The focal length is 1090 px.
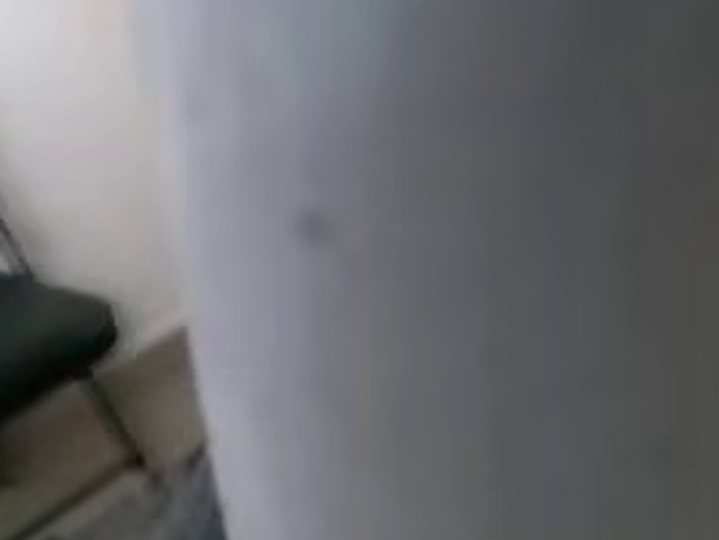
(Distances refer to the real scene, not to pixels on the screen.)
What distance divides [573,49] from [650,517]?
24 mm

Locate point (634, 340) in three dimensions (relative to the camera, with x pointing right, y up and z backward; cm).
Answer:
(1.3, -0.3, -4.9)

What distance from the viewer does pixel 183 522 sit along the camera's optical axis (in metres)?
0.074

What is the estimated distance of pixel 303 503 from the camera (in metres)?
0.062

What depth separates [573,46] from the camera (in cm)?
4.4

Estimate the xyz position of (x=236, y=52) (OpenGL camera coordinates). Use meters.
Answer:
(-0.006, 0.010, -0.052)

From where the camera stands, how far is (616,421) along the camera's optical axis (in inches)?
2.01

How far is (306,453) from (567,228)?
21 mm

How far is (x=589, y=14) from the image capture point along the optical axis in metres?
0.043

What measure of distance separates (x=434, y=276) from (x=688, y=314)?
0.012 m

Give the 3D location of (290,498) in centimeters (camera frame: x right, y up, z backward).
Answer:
(-0.4, -1.3, -6.2)

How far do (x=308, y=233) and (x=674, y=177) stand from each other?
0.059ft

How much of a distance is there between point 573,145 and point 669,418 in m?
0.014

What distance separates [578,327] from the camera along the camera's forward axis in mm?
50

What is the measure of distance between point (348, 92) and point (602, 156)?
12 millimetres

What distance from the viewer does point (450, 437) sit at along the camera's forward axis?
5.5cm

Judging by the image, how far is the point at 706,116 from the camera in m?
0.044

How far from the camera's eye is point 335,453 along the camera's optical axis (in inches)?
2.31
